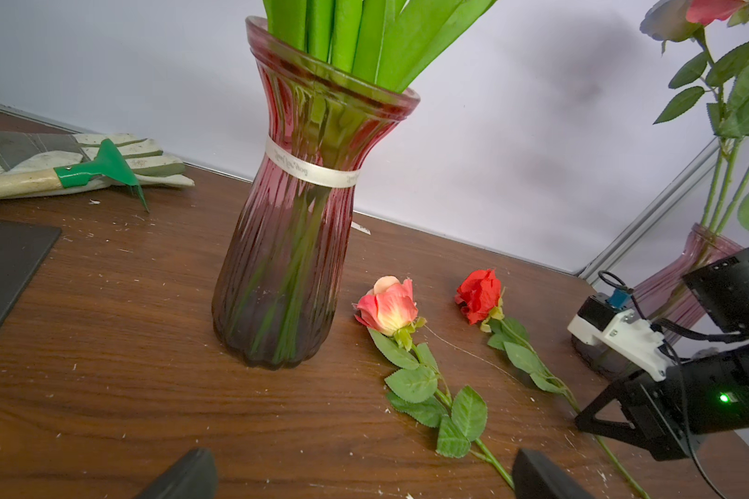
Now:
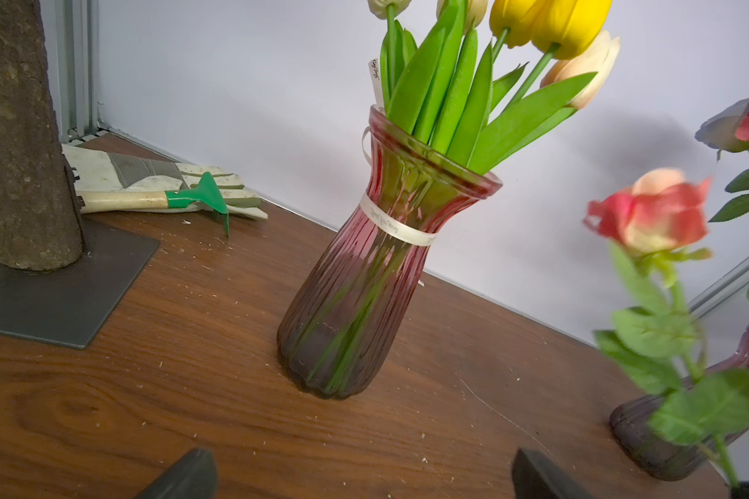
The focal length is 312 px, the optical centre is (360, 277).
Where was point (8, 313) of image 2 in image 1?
out of view
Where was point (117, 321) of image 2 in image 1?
[12, 328]
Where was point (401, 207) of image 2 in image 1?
[313, 144]
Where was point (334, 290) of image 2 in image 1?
[257, 254]
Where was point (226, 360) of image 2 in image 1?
[157, 348]
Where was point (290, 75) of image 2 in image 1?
[190, 9]
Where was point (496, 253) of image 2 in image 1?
[452, 190]
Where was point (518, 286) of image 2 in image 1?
[478, 221]
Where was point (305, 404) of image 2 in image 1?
[252, 378]
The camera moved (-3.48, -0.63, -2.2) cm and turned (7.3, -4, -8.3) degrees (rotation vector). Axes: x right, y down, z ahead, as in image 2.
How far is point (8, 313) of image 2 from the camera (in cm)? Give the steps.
Same point in image 1: out of view, so can't triangulate
Depth ~ 21.9 cm
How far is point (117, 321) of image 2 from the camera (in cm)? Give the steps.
Same point in image 1: (12, 328)
Lens distortion: small
With the camera's turn undone = (12, 328) rotated by (-7.3, 4, 8.3) degrees = (46, 317)
Disparity in x = 46 - 117 = -71 px
Pixels from centre = 46 - 360 = -314 px
Depth = (focal length * move right - pixels from centre * move ahead) / disparity = (312 * (-3.48) - (-314) * (-2.2)) / (-71) = (-1085.76 - 690.8) / (-71) = -1776.56 / (-71) = 25.0 cm
